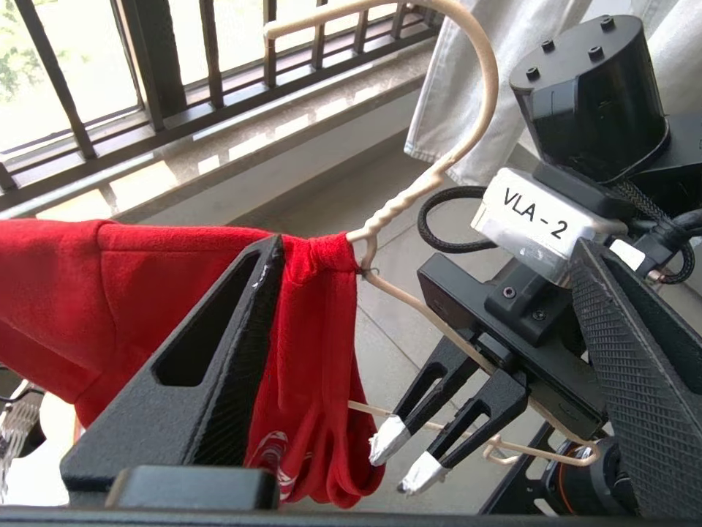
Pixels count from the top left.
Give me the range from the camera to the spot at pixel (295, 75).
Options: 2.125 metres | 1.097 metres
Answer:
1.097 metres
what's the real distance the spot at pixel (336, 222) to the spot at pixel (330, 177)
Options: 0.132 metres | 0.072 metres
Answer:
0.132 metres
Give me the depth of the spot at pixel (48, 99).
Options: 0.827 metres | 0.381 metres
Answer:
0.827 metres
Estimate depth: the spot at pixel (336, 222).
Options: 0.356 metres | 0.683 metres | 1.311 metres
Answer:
1.311 metres
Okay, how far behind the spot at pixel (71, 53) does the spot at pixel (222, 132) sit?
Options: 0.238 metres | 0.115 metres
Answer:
0.238 metres
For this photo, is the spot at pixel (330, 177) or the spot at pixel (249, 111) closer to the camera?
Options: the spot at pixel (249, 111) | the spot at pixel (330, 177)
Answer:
the spot at pixel (249, 111)
